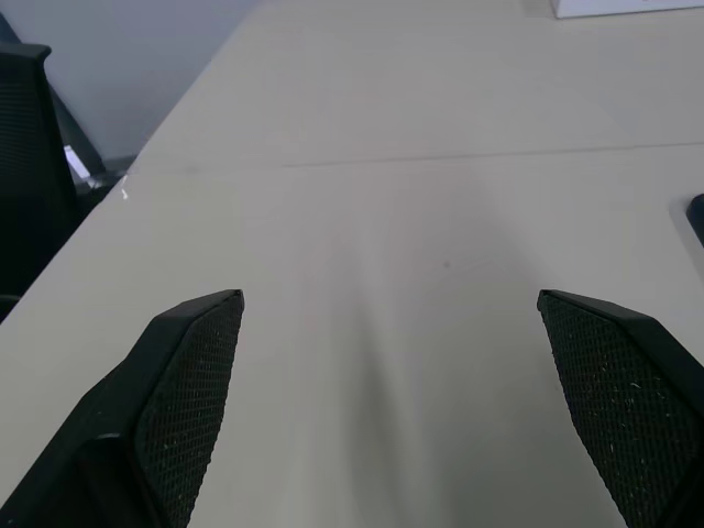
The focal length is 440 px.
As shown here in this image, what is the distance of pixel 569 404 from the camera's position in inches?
3.54

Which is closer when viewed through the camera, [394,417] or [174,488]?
[174,488]

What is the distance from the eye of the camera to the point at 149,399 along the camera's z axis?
0.06m

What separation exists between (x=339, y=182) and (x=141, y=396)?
259 mm

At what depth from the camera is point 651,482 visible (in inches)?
2.52

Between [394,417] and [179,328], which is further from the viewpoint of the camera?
[394,417]

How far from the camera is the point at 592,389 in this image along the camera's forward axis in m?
0.08

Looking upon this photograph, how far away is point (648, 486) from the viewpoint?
0.07 meters

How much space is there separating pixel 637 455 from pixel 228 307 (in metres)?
0.08

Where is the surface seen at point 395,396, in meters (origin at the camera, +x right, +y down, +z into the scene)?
(0.018, 0.055, 0.181)

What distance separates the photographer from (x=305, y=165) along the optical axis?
1.084ft

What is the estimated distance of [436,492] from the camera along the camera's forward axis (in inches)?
5.83

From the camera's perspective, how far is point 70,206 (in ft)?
2.10

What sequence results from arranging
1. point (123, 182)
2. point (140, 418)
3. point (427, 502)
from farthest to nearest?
1. point (123, 182)
2. point (427, 502)
3. point (140, 418)

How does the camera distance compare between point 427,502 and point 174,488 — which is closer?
point 174,488

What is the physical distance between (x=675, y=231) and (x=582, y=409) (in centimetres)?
19.0

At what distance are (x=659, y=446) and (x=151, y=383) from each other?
2.92 inches

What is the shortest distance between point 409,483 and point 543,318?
86mm

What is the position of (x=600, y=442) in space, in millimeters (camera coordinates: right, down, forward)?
(45, 32, 78)

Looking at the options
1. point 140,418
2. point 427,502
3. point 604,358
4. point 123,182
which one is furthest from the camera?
point 123,182

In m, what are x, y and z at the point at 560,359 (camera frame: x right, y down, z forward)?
(0.045, 0.020, 0.094)

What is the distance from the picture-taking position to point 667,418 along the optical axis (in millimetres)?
62

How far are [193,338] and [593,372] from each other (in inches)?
2.85
